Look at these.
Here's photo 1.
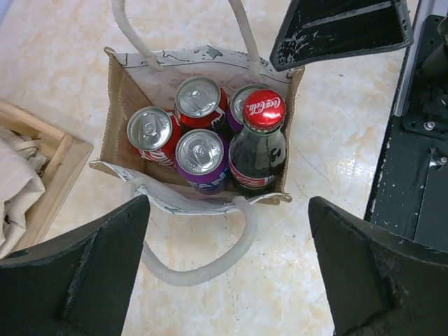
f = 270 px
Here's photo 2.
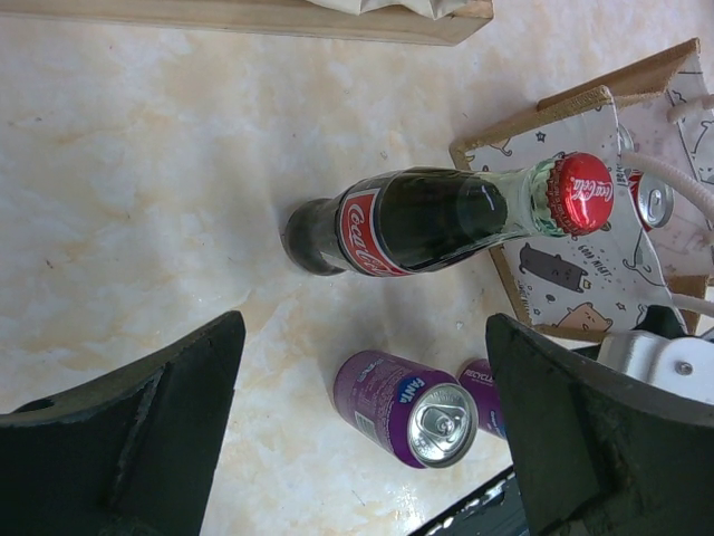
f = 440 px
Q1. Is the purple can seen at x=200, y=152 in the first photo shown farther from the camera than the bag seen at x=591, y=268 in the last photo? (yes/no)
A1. no

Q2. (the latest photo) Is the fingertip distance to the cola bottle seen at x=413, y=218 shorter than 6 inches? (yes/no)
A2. yes

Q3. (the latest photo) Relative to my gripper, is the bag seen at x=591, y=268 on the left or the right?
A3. right

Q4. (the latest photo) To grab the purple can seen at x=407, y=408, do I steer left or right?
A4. right

